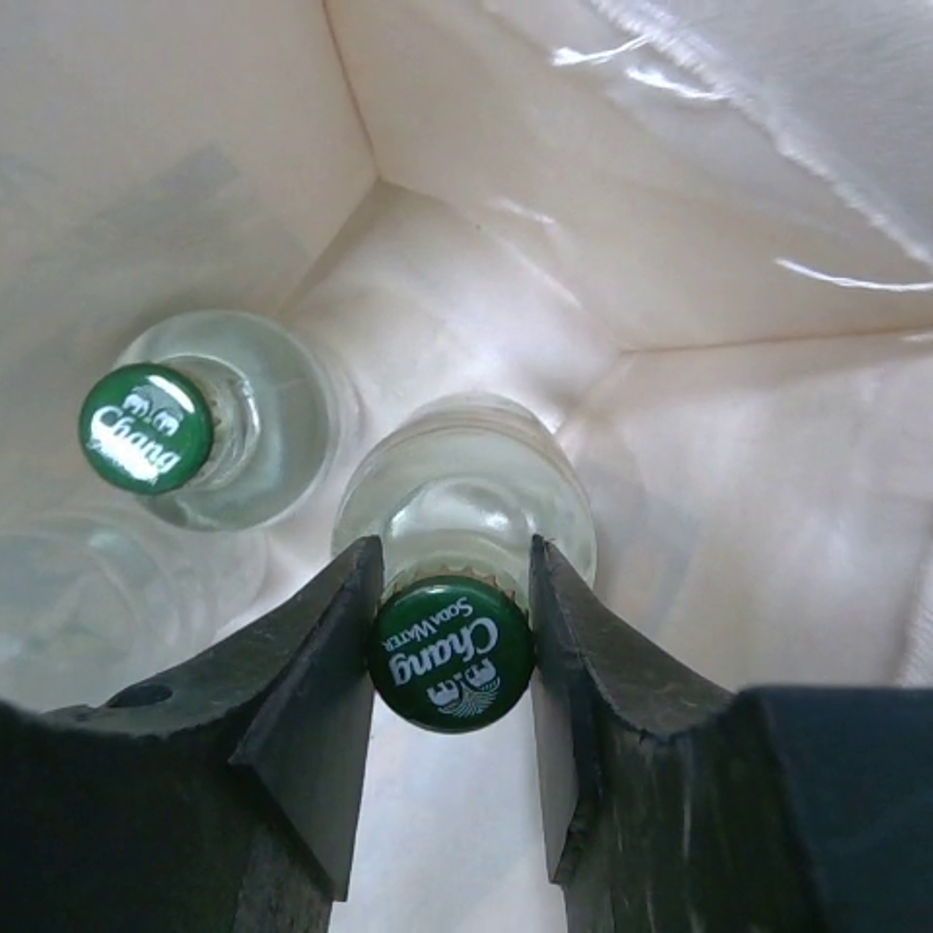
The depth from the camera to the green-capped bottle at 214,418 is 15.9 centimetres.
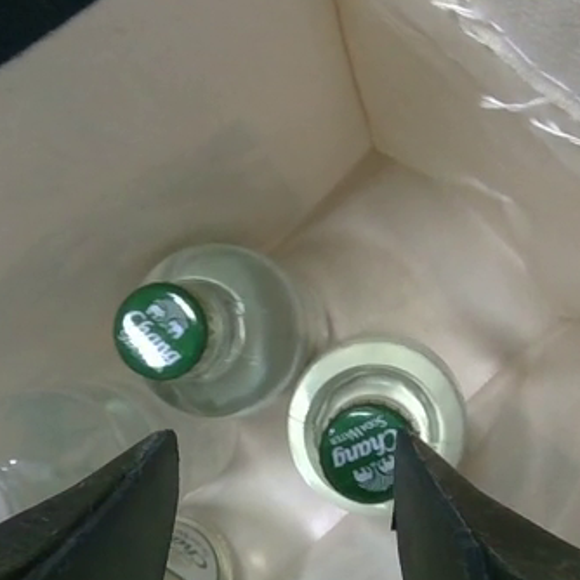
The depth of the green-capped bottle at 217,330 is 19.5 centimetres.
